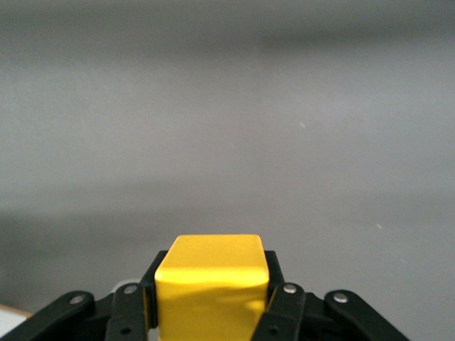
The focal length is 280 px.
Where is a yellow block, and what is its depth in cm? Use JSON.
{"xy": [211, 285], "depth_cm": 11.7}
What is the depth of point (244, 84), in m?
0.448
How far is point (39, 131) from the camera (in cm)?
47.6
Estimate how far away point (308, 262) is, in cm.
50.8
